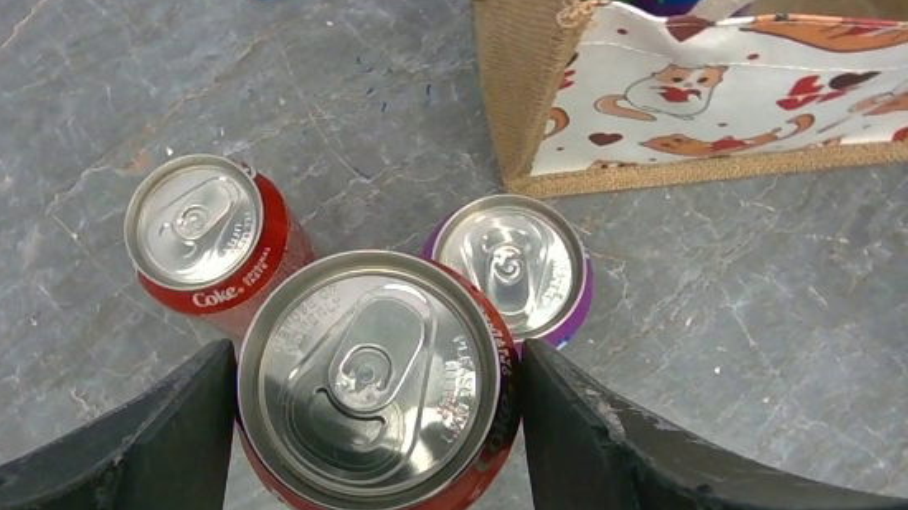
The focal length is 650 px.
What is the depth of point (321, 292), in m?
0.137
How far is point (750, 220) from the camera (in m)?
0.337
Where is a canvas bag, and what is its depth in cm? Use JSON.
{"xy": [806, 89], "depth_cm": 23.7}
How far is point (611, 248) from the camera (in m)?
0.339
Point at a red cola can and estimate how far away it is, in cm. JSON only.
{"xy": [377, 420], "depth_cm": 12.8}
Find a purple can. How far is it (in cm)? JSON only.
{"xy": [509, 243], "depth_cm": 22.9}
